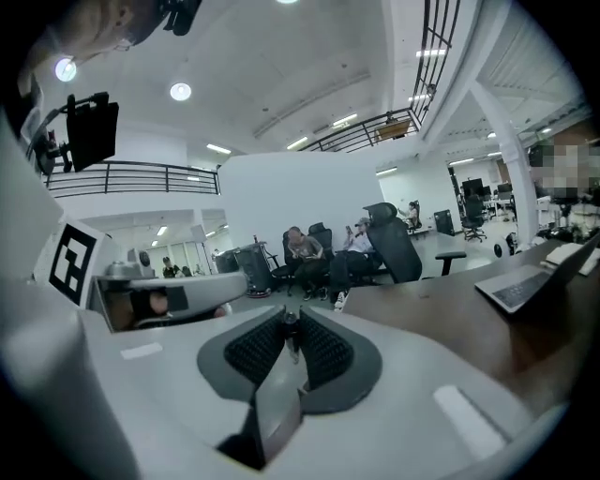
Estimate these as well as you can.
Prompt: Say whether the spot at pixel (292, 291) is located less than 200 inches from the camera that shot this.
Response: Yes

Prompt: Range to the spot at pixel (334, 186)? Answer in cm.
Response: 241.4 centimetres

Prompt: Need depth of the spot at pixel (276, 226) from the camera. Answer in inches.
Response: 121.5 inches

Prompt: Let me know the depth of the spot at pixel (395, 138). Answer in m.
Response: 3.199 metres

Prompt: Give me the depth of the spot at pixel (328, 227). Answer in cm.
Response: 251.8 centimetres

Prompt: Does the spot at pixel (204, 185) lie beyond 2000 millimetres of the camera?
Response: Yes

